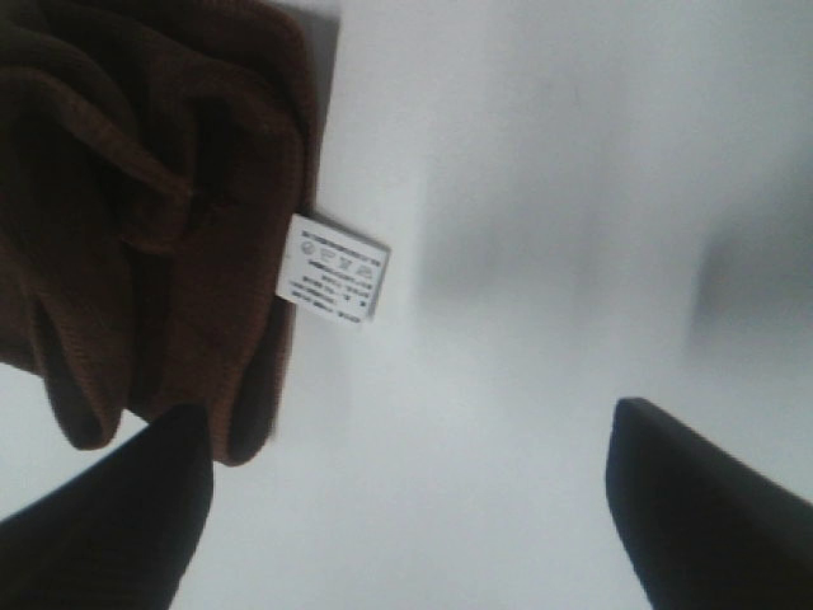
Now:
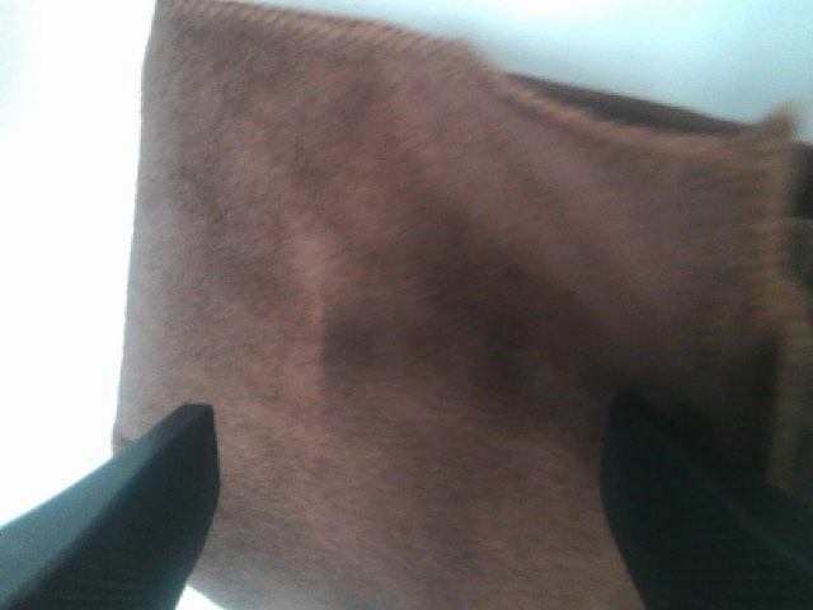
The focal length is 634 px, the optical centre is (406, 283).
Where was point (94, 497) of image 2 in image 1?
on the gripper
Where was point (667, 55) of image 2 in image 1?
out of view
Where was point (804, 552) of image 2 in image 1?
on the gripper
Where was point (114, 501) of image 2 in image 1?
on the gripper
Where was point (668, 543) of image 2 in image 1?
on the gripper
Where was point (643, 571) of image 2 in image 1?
on the gripper
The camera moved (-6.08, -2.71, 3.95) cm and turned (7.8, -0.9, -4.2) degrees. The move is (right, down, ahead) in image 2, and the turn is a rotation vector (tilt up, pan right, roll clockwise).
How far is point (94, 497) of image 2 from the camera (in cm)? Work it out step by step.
Same point in image 1: it moves with the camera, so can't triangulate
Depth ≈ 8.4 cm
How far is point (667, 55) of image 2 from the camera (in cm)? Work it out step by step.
Same point in image 1: out of view, so can't triangulate
Depth ≈ 11.3 cm
